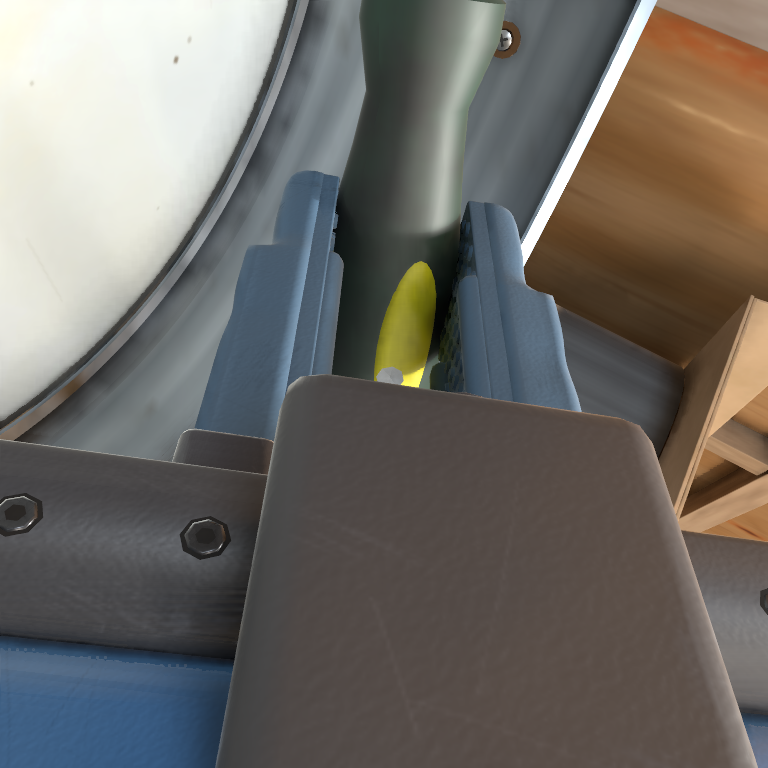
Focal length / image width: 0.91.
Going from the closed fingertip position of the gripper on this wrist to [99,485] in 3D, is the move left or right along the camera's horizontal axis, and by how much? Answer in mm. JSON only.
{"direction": "left", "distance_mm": 30}

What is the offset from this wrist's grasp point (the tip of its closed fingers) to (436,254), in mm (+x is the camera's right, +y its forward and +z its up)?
(9, -17, -6)

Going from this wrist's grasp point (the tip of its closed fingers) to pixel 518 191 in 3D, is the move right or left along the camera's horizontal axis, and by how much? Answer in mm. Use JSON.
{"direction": "right", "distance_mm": 55}

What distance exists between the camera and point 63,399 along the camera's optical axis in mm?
287

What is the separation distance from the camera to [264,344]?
103mm

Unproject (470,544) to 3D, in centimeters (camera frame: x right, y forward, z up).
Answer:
(0.6, 4.7, -1.1)

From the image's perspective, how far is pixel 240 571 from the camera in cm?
6.7

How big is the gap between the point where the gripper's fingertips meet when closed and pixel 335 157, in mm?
177

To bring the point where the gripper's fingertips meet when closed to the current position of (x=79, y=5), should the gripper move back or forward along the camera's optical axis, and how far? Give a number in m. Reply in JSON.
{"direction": "forward", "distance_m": 0.049}

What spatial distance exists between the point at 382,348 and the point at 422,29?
0.193 ft

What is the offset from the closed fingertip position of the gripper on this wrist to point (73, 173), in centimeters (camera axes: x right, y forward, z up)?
(-10.6, 8.0, 3.9)

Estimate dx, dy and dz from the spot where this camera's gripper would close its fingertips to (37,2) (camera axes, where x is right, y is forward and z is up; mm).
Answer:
(-96, 36, 73)

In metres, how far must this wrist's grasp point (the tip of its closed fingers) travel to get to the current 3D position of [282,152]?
0.189

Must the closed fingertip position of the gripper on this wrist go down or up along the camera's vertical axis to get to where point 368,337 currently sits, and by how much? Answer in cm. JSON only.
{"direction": "down", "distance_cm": 2.2}

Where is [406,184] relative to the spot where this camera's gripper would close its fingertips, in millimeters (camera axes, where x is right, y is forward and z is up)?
(2, -25, 6)

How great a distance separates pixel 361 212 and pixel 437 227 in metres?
0.015

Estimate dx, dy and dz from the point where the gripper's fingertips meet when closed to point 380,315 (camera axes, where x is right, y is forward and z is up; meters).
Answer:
(-0.002, -0.014, -0.017)

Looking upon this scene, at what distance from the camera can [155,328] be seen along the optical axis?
311mm

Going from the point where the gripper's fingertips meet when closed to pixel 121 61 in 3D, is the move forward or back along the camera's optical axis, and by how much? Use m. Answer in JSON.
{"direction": "forward", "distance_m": 0.075}

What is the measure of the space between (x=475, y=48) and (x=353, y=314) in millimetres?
53
